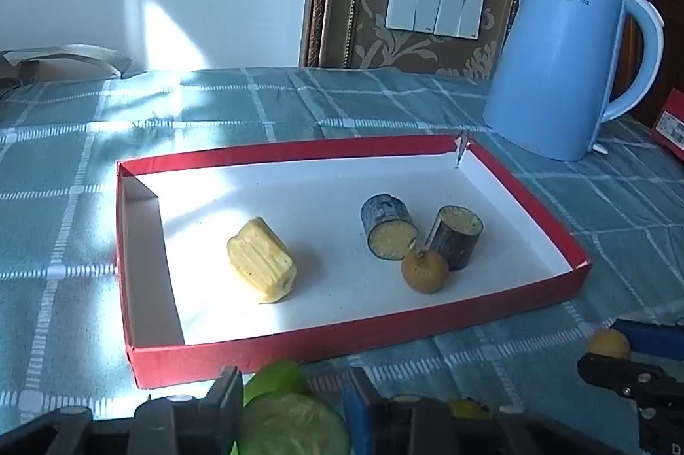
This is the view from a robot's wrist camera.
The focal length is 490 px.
**Question:** If the frame were rotated by two half-turns, where would the brown fruit at (425,272) sit relative to the cut cucumber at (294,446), left or right?
**Answer:** Right.

**Question:** Consider two claims. First: the cut cucumber is farther from the lens than the brown fruit at (425,272). Second: the brown fruit at (425,272) is farther from the lens than the cut cucumber. Which one is wrong, the first claim or the second claim?
**Answer:** The first claim.

**Question:** If the cut cucumber were turned to face the brown fruit at (425,272), would it be facing to the left or right in the photo?
**Answer:** Right.

**Question:** If the image is covered over from the bottom upward, is the cut cucumber hidden before the brown fruit at (425,272)?
**Answer:** Yes.

